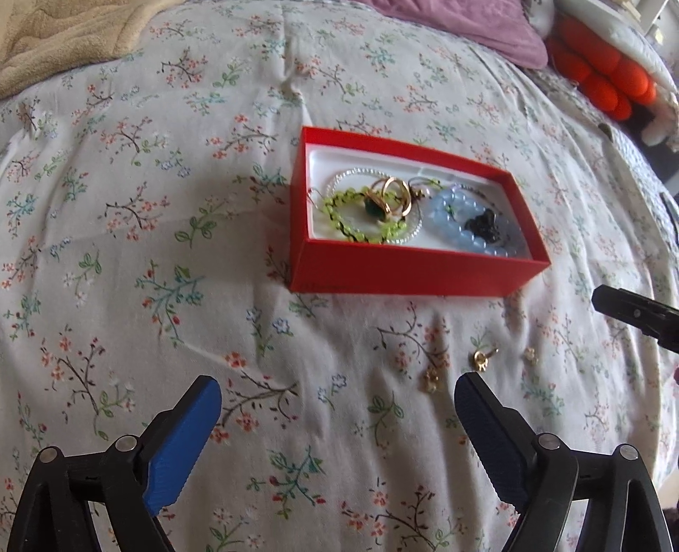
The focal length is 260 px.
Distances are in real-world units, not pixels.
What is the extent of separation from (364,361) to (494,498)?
0.453 ft

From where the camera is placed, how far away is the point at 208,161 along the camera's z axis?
0.212m

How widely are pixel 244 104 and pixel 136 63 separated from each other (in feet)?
0.554

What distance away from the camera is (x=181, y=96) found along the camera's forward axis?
24.1 centimetres

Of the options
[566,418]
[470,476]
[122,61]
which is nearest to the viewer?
[470,476]

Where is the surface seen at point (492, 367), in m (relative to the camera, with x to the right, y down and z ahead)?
(0.113, 0.061, 0.206)

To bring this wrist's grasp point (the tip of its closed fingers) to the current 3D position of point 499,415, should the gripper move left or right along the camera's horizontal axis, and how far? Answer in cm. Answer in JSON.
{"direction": "right", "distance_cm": 4.6}

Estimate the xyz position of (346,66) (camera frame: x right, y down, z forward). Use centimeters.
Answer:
(0.7, -25.1, 29.2)

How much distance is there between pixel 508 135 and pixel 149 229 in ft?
1.374

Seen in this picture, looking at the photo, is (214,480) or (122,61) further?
(122,61)

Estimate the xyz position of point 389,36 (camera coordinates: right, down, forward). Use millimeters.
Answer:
(68, -341, 321)

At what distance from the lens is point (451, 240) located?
0.647ft

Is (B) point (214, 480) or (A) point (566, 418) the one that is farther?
(A) point (566, 418)

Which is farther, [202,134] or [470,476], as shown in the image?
[202,134]

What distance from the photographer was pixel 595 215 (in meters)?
0.327

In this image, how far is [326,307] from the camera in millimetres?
192

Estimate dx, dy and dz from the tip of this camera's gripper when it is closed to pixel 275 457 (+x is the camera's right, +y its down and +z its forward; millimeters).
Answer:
(-35, 59, 17)

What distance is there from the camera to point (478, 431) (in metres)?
0.081

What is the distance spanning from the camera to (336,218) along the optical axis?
17.5 centimetres

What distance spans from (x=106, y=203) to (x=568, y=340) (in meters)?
0.410

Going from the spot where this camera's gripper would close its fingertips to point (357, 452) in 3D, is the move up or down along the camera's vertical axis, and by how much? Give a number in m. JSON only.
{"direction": "down", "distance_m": 0.061}

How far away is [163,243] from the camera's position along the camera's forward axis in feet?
0.586

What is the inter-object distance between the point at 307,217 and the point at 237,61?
25.6 centimetres

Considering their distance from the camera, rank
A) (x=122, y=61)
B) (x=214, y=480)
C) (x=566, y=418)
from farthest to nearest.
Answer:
(x=122, y=61) > (x=566, y=418) > (x=214, y=480)

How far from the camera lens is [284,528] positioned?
0.128m

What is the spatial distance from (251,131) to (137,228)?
124 mm

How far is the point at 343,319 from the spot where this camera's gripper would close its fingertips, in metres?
0.062
